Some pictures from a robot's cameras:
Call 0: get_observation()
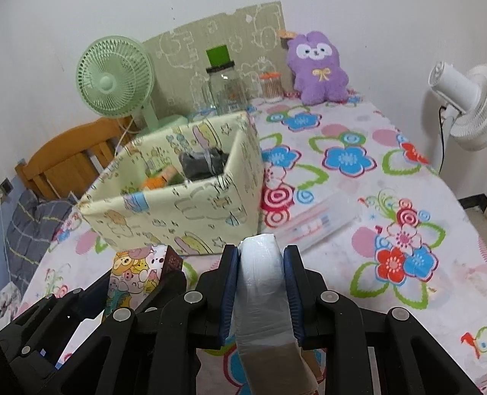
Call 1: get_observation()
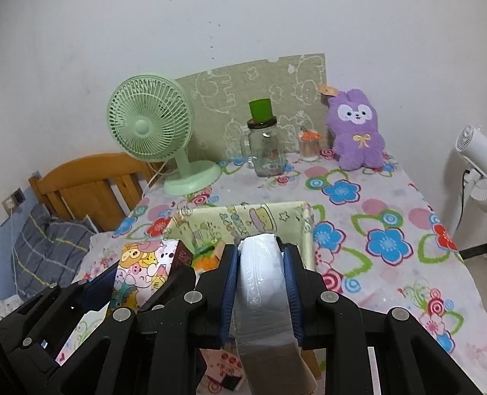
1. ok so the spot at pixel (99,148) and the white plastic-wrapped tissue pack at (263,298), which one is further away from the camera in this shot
the spot at pixel (99,148)
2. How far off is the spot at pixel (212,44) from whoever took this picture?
539 mm
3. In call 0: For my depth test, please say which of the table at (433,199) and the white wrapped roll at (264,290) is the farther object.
the table
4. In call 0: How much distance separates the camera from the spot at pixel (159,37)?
542 mm
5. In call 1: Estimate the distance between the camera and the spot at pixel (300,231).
320 mm
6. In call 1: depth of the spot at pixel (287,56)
531 mm
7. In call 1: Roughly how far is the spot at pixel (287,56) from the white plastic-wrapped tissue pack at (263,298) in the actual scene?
609 mm
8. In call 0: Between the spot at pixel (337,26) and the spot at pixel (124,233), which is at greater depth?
the spot at pixel (337,26)
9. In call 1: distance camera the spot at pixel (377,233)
339 mm
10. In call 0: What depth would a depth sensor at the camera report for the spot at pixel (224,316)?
75 mm
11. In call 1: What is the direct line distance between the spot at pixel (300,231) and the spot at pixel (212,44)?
542 mm
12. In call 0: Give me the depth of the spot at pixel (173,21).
512 mm
